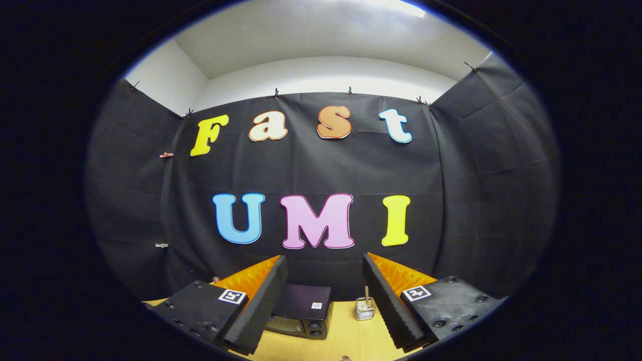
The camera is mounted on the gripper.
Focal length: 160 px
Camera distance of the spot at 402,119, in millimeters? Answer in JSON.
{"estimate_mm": 905}

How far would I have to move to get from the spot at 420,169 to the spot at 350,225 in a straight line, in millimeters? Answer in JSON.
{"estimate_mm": 556}

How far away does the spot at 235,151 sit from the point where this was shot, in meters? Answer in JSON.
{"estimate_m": 0.847}

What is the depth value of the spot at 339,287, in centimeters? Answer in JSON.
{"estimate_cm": 72.4}

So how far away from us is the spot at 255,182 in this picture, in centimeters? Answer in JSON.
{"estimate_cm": 82.3}

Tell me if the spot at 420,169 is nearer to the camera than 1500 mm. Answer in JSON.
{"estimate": true}

